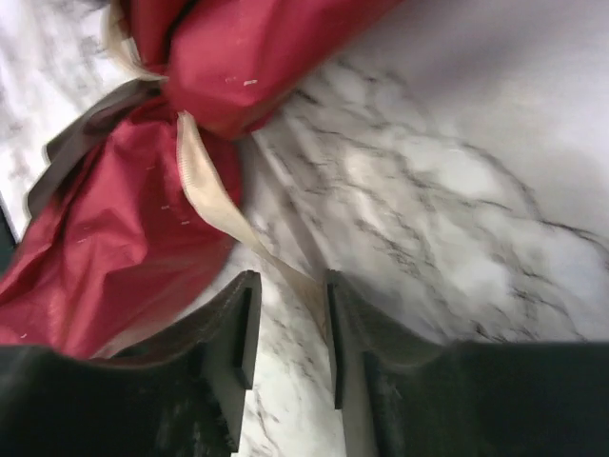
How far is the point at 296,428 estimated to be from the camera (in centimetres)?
17.7

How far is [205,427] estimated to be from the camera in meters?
0.076

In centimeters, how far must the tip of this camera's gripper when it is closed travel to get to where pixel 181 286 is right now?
5.5

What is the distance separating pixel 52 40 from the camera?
0.809ft

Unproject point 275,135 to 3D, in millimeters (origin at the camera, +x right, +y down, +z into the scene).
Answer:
(-14, -41, 160)

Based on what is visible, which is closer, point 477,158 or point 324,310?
point 477,158

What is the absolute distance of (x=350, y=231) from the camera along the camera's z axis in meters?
0.147

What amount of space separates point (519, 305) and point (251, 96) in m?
0.104

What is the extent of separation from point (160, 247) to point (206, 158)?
0.140 feet

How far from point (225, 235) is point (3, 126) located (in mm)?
274

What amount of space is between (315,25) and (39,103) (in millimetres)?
271

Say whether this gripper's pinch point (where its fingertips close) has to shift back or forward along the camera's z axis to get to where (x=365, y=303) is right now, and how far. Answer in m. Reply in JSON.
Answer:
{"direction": "back", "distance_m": 0.045}

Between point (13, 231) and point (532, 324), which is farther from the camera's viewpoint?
point (13, 231)

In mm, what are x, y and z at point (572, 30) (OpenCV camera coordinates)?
(73, -55, 101)

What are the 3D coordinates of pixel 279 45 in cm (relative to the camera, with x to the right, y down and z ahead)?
(-0.7, -4.6, 9.2)

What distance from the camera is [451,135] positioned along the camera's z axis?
12.2 centimetres

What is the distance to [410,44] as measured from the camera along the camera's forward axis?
0.409ft

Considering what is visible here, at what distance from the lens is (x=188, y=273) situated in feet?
0.546

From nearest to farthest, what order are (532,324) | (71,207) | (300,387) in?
(532,324)
(71,207)
(300,387)

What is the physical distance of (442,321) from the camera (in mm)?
132

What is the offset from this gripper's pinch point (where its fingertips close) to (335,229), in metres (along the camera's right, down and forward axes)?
(0.017, -0.020, 0.001)

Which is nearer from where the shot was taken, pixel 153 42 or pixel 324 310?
pixel 153 42

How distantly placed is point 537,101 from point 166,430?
0.408 ft

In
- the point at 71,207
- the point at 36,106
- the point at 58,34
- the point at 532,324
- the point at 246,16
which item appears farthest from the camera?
the point at 36,106

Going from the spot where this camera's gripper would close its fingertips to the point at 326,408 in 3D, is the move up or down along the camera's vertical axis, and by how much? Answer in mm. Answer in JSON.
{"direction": "down", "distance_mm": 60}

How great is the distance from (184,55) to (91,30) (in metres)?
0.165

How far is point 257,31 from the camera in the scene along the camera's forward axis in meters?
0.092
